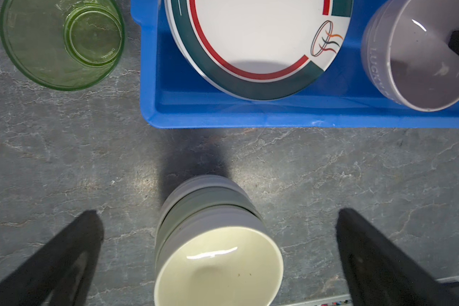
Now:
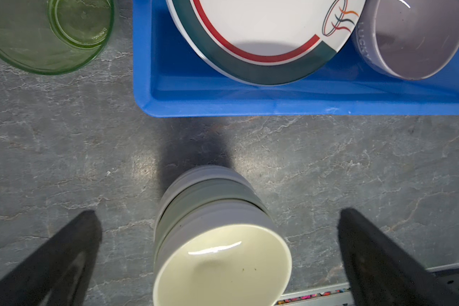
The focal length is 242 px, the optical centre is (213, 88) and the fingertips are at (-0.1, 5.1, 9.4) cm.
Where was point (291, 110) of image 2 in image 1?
[280, 122]
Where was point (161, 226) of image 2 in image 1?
[161, 232]
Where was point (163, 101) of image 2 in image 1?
[166, 114]
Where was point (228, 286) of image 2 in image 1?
[225, 291]
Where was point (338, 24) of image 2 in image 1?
[325, 46]
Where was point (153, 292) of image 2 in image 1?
[154, 297]
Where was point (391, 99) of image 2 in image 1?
[372, 113]
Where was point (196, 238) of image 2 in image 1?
[194, 240]
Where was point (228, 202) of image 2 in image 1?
[224, 207]
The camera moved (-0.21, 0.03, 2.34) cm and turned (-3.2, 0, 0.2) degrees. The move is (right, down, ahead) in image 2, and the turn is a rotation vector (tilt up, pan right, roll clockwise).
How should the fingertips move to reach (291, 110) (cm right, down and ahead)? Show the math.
Match in image 1: (280, 122)
Lens distortion: small
Corrected for the turn = (280, 122) rotated by (3.2, 0, -0.2) degrees = (280, 108)
Shift in x = 280 − 291 = -11 px
Pixels from centre = 280 − 213 = 67 px
Depth = (focal length × move right − pixels from centre × move ahead) ÷ shift = (242 × (-0.21) − 67 × 2.34) ÷ (-11) = (-50.82 − 156.78) ÷ (-11) = -207.6 ÷ (-11) = 18.9 cm
Right of the camera = (x − centre x) × depth ÷ focal length = (291 − 213) × 18.9 ÷ 242 = 6.1 cm
Down from the camera = (y − centre y) × depth ÷ focal length = (110 − 88) × 18.9 ÷ 242 = 1.7 cm
From the fingertips = (right, down, depth) − fingertips = (6.1, 1.7, 18.9) − (-0.1, 5.1, 9.4) = (6.2, -3.4, 9.5) cm
Between the fingers? no
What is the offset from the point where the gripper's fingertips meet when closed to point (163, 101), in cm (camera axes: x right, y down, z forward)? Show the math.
Match in image 1: (166, 114)
Lens distortion: small
Corrected for the turn = (166, 114) rotated by (3.2, 0, -0.2) degrees = (166, 101)
Shift in x = 166 − 163 = 3 px, too small to triangulate
Depth by eye ≈ 17.3 cm
Right of the camera = (x − centre x) × depth ÷ focal length = (163 − 213) × 17.3 ÷ 242 = -3.6 cm
Down from the camera = (y − centre y) × depth ÷ focal length = (101 − 88) × 17.3 ÷ 242 = 0.9 cm
From the fingertips = (right, down, depth) − fingertips = (-3.6, 0.9, 17.3) − (-0.1, 5.1, 9.4) = (-3.5, -4.2, 7.9) cm
Between the fingers? no
